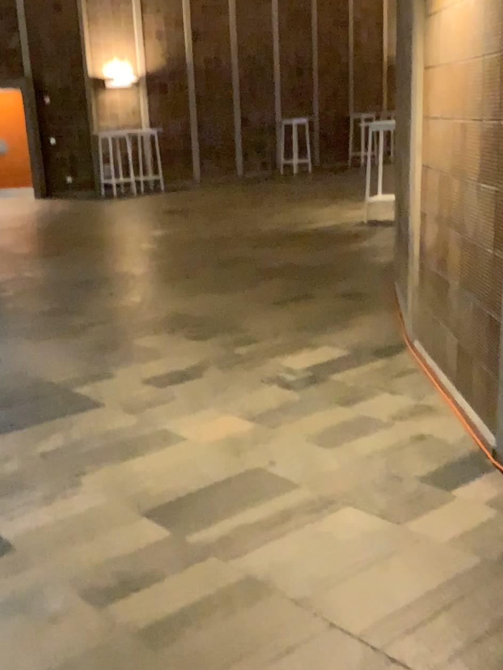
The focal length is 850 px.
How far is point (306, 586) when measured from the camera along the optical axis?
2.62 meters

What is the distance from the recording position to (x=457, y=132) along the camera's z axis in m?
3.95

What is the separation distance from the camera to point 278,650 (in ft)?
7.56

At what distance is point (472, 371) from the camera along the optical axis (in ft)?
12.5

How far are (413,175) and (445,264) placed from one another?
78cm

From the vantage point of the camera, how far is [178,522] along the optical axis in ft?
10.00

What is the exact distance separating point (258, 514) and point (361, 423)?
1012 millimetres

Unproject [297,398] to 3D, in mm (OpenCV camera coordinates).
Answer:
(232, 322, 4267)

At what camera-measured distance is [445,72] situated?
4.11 meters

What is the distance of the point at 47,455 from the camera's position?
370cm

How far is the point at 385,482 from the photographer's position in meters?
3.33

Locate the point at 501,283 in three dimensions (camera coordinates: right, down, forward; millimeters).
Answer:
(948, -193, 3296)

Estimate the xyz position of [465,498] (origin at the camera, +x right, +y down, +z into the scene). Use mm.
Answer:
(790, 607, 3163)

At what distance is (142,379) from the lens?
4635mm

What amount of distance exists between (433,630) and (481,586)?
28cm
